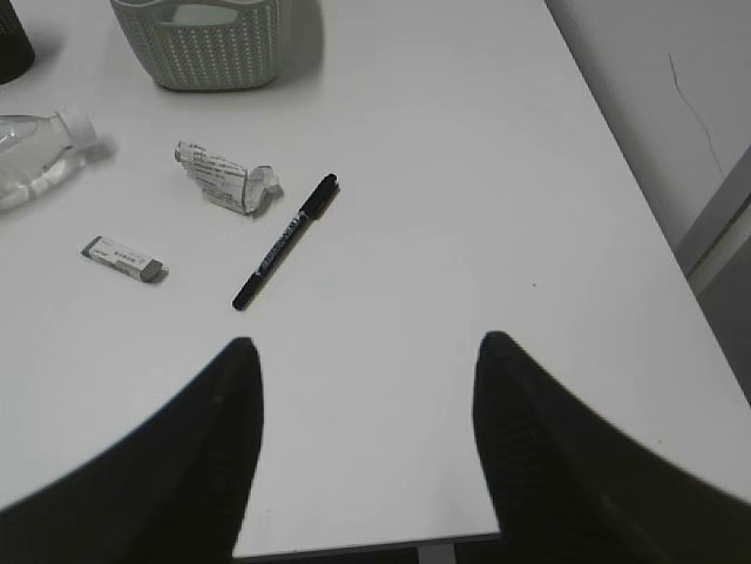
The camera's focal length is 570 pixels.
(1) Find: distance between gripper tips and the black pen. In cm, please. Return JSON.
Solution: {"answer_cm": 32.6}
